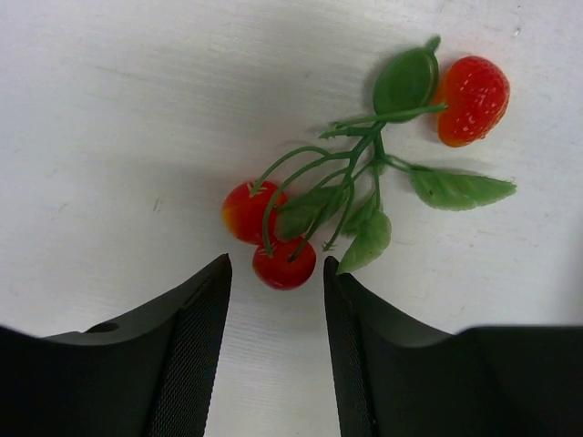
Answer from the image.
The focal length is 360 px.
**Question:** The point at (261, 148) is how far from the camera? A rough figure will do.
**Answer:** 0.13 m

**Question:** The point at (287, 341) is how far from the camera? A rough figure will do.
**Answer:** 0.19 m

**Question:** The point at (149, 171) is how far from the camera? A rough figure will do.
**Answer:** 0.13 m

